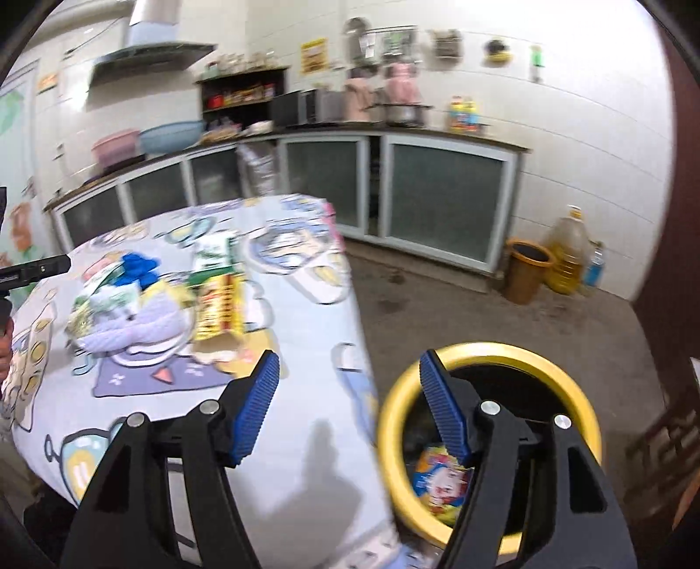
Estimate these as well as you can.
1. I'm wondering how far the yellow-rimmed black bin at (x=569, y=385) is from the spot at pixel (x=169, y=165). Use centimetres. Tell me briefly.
Around 195.8 cm, point to point.
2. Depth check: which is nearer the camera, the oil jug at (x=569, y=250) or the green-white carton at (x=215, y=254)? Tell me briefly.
I'd say the green-white carton.
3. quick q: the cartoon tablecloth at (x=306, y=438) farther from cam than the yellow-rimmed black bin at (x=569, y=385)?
no
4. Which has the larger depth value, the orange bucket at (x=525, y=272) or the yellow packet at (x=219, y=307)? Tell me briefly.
The orange bucket lies farther out.
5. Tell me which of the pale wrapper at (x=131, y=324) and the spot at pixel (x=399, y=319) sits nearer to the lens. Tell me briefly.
It's the pale wrapper at (x=131, y=324).
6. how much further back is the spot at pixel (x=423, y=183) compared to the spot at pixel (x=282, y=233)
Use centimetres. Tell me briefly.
Approximately 64.1 cm.
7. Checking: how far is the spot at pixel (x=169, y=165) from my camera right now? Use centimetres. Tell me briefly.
The camera is 127.9 cm from the spot at pixel (x=169, y=165).
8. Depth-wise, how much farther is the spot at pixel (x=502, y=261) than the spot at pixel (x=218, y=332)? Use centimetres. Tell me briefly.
That's about 93.5 cm.
